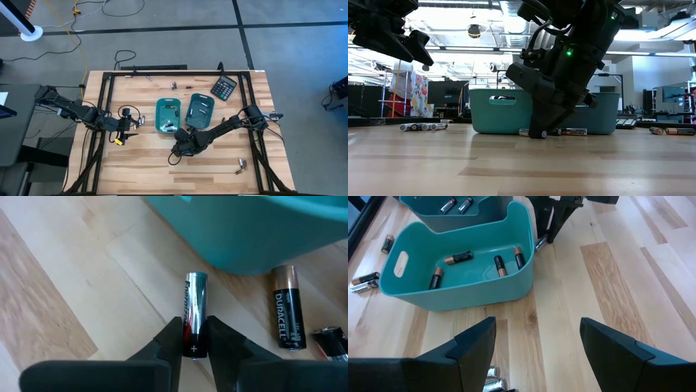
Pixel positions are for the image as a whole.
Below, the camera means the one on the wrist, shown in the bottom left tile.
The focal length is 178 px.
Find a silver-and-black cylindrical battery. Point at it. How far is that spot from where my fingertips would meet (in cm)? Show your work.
Where the fingertips would meet: pixel (193, 326), depth ≈ 10.9 cm
Silver-and-black cylindrical battery: pixel (194, 316), depth ≈ 9.0 cm
Forward = object depth - fingertip depth = 9.0 - 10.9 = -1.9 cm
Right of the fingertips ≈ -0.1 cm
Down from the fingertips ≈ -0.8 cm
Total distance = sqrt(forward^2 + right^2 + down^2) = sqrt((-1.9)^2 + (-0.1)^2 + (-0.8)^2) = 2.1 cm
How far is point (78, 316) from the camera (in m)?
0.10
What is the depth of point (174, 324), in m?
0.09
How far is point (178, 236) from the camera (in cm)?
10.8
